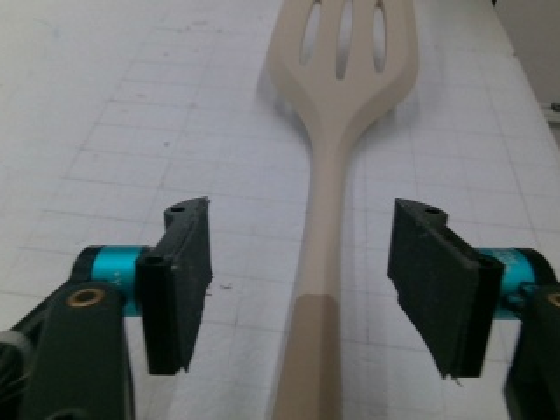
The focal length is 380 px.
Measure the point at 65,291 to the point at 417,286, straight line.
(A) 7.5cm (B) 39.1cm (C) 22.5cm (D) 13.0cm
A
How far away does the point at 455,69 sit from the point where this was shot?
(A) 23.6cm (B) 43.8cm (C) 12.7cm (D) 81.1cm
A
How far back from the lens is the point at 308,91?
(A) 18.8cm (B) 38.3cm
A
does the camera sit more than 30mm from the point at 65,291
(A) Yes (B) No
A
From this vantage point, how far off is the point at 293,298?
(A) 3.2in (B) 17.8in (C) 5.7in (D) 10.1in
C
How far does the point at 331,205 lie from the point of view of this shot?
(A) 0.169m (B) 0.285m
A
